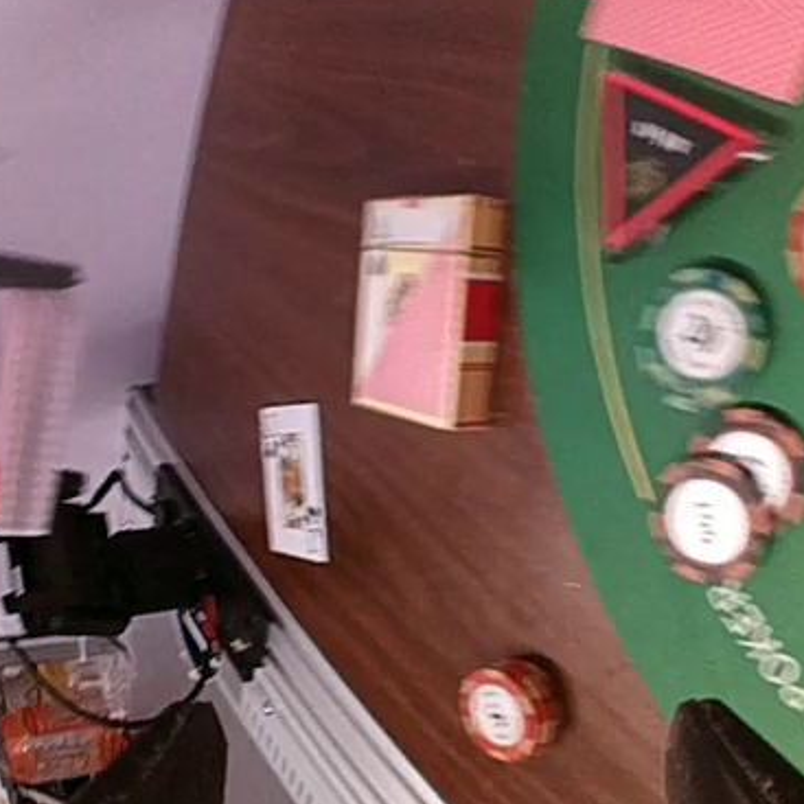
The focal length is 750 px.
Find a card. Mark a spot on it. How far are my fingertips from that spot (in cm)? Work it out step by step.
Where the fingertips would meet: at (445, 749), depth ~ 9.2 cm
Card: at (288, 428), depth ~ 42.4 cm
Forward = object depth - fingertip depth = 42.4 - 9.2 = 33.2 cm
Right of the fingertips ~ -8.6 cm
Down from the fingertips ~ -1.0 cm
Straight-line distance = sqrt(forward**2 + right**2 + down**2) = sqrt(33.2**2 + (-8.6)**2 + (-1.0)**2) = 34.3 cm
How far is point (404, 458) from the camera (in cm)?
34.0
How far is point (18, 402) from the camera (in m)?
0.166
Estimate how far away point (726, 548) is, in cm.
20.4
